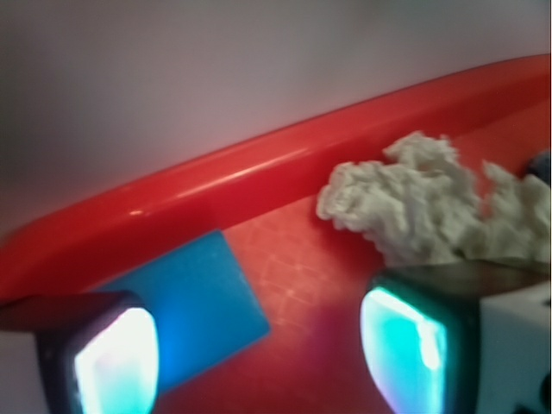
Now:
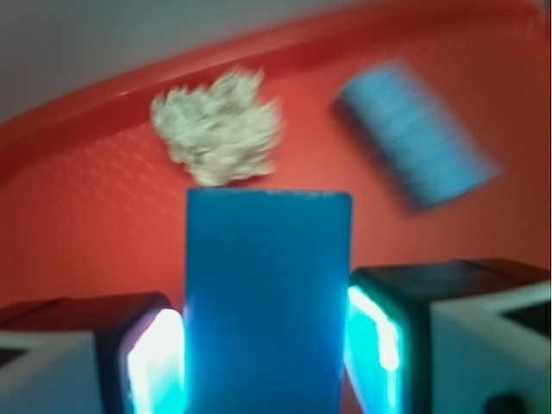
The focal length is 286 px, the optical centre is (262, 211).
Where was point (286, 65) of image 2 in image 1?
[480, 115]
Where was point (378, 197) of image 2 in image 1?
out of view
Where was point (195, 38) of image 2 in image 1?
[399, 74]
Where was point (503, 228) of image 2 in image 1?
out of view
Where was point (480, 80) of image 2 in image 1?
out of view
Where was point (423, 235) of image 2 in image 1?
out of view
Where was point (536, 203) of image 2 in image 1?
out of view
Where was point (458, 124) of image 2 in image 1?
out of view
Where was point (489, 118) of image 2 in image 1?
out of view
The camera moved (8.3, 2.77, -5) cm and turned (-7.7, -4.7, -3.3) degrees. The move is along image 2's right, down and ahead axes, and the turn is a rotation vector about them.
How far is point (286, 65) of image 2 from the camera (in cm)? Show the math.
Match in image 1: (480, 115)
Lens distortion: too large to triangulate
Estimated depth: about 14.1 cm
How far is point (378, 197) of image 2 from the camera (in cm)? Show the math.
Match in image 1: out of view, so can't triangulate
Estimated depth: about 13.4 cm
